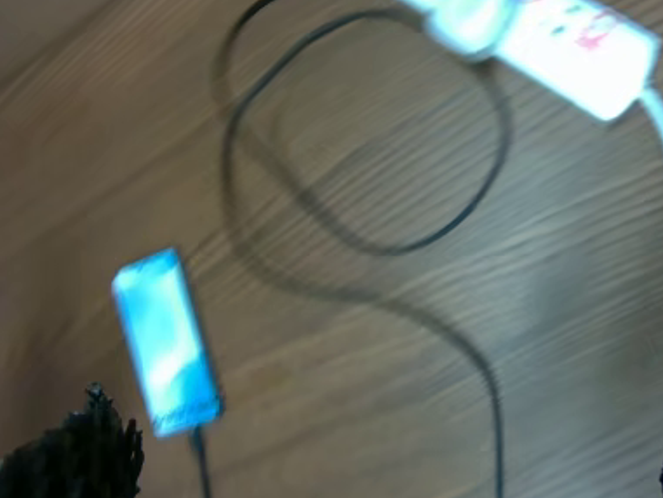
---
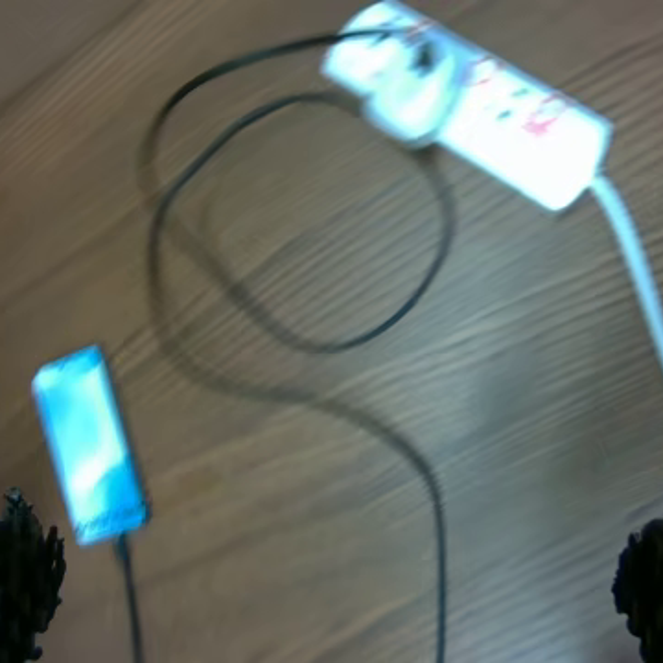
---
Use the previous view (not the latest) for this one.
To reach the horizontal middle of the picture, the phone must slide right.
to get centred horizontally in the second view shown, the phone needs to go right.
